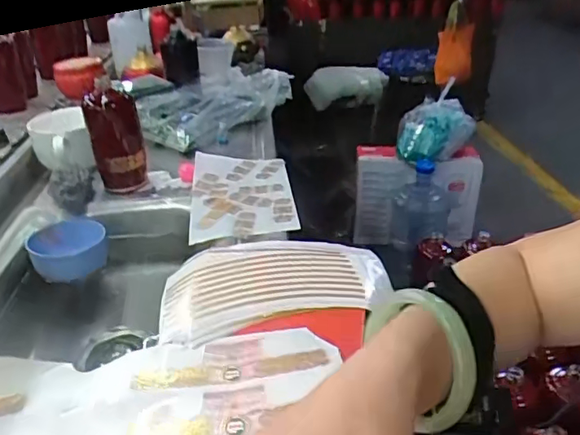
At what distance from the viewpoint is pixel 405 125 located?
199.8 cm

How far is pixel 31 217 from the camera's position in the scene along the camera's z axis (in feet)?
2.702

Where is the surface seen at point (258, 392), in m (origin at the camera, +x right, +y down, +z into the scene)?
(-0.029, 0.162, 0.488)

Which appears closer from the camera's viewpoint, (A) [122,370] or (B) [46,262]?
(A) [122,370]

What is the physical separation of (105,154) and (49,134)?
11.0 centimetres

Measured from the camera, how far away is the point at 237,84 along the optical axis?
4.294ft

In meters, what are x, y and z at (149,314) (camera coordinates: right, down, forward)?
(-0.221, 0.152, 0.825)

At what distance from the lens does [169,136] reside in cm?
99.9

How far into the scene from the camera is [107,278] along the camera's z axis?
0.808m

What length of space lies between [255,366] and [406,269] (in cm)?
153.7

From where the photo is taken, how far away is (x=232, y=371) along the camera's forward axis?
0.517 metres

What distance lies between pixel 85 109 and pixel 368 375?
2.502 feet

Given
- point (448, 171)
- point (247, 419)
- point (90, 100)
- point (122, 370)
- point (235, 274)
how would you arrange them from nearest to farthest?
point (247, 419)
point (122, 370)
point (235, 274)
point (90, 100)
point (448, 171)

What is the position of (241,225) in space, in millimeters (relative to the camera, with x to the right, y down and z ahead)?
(-72, 11, 776)

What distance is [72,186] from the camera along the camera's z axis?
0.834m

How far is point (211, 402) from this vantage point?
47.8cm

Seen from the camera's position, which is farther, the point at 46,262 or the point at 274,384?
the point at 46,262

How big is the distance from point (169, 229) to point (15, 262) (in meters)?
0.235

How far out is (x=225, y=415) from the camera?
0.465m

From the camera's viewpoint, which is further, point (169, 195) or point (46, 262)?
point (169, 195)

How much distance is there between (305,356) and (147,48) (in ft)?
3.804

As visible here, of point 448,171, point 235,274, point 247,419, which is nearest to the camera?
point 247,419

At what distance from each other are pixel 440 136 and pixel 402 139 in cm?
19.5
